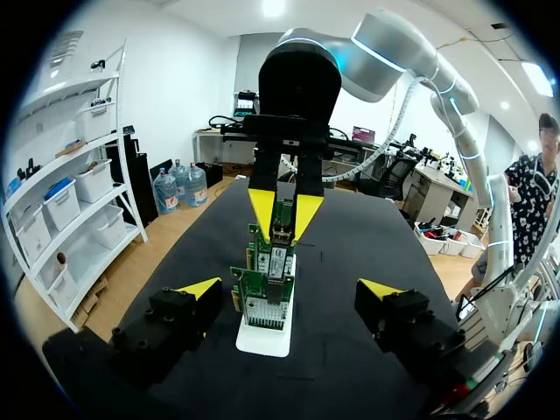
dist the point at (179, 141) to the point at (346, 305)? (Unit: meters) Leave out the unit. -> 2.65
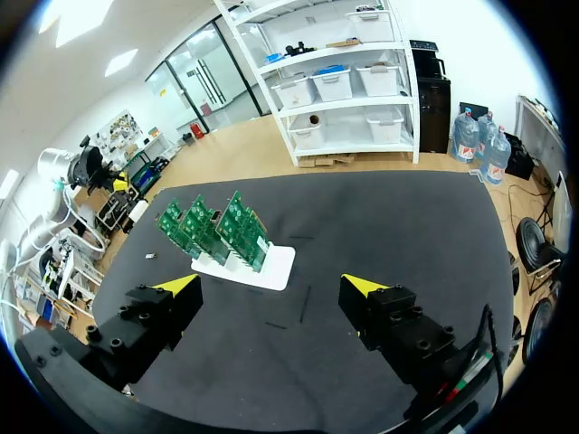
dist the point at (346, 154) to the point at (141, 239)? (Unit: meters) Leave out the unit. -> 1.62
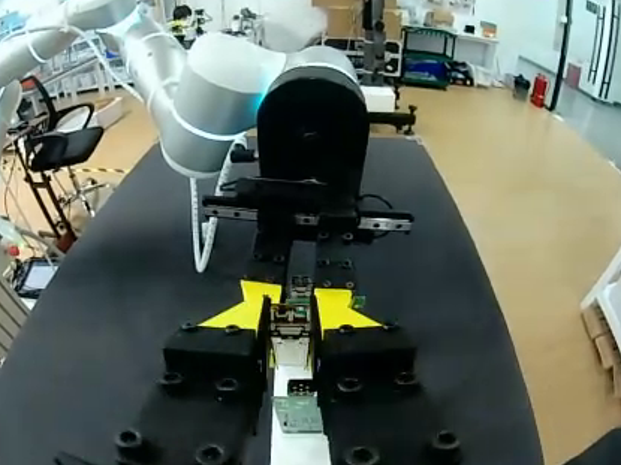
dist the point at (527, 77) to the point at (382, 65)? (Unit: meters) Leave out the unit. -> 3.17
